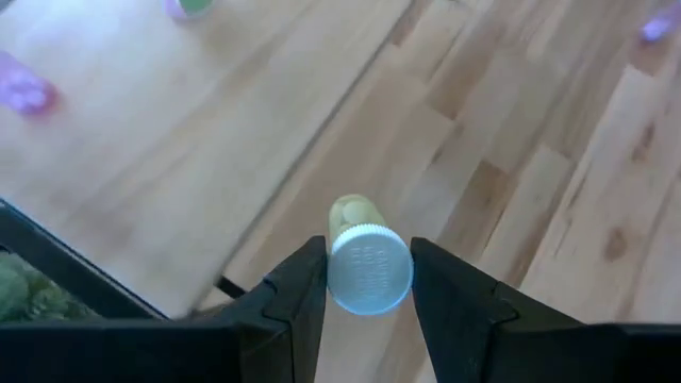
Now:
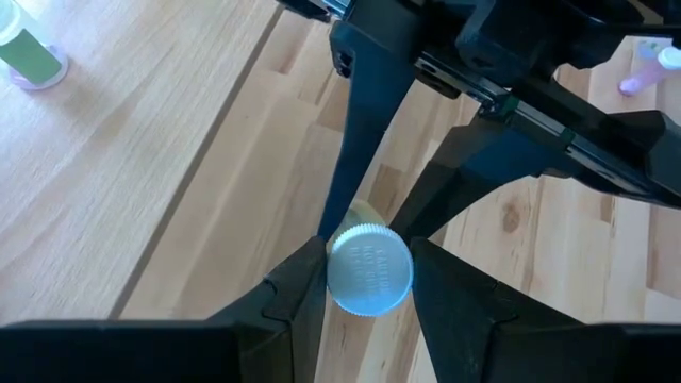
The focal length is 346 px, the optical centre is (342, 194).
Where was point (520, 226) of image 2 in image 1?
[626, 256]
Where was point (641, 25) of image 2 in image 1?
moved
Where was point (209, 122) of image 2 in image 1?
[346, 81]
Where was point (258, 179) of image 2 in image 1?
[352, 149]
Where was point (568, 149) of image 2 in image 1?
moved
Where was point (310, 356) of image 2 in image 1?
on the gripper
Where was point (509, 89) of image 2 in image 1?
moved
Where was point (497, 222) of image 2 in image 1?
[599, 246]
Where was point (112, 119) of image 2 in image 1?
[251, 60]
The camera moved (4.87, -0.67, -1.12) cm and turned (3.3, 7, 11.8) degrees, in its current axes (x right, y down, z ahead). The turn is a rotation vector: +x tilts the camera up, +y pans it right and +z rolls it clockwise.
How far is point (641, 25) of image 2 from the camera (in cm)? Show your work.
Match in image 1: it moved, so can't triangulate
Depth ≈ 10.6 cm
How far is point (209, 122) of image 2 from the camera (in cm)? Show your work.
Match in image 1: (346, 81)
Lens distortion: small
With the camera's turn undone = (346, 81) rotated by (-3.3, -7, -11.8) degrees = (283, 107)
Parallax in x = 283 − 209 = 74 px
Pixels from centre = 283 − 342 = -59 px
Depth = (focal length × move right − pixels from centre × move ahead) / parallax = (346 × 4.87 − (-59) × (-1.12)) / 74 = (1685.02 − 66.08) / 74 = 1618.94 / 74 = 21.9 cm
